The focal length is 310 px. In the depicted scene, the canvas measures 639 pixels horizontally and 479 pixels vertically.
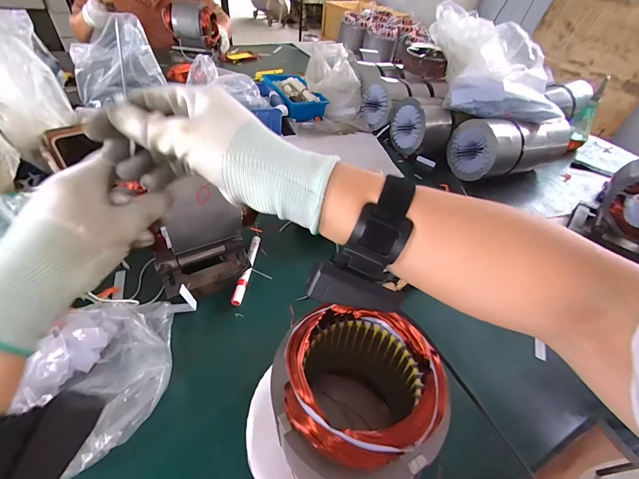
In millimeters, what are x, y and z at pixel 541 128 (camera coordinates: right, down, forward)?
(641, -319, 884)

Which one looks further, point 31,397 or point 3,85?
point 3,85

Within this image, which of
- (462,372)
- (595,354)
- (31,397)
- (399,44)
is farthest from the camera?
(399,44)

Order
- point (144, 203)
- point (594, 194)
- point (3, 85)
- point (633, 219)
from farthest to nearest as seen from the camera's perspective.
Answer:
point (594, 194), point (633, 219), point (3, 85), point (144, 203)

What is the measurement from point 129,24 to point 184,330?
0.82m

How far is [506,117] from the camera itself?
33.40 inches

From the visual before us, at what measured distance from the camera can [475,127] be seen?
0.81 metres

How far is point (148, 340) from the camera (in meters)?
0.41

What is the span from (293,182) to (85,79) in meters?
0.98

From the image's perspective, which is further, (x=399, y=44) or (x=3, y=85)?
(x=399, y=44)

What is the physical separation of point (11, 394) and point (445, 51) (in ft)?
4.13

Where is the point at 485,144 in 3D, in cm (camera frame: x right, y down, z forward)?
(43.8, -25.0, 80.5)

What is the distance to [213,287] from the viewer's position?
0.49m

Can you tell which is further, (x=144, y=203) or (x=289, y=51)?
(x=289, y=51)

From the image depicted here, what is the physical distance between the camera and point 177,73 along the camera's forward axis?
3.781ft

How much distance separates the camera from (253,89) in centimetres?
81.5

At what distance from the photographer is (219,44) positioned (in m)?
1.37

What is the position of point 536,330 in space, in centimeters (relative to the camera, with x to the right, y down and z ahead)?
(14.9, 6.2, 21.1)

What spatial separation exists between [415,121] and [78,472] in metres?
0.94

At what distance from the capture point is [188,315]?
47.1cm

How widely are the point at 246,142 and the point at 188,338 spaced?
14.23 inches

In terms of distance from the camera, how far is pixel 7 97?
51.8 cm

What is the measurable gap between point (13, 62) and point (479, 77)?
1.04 meters
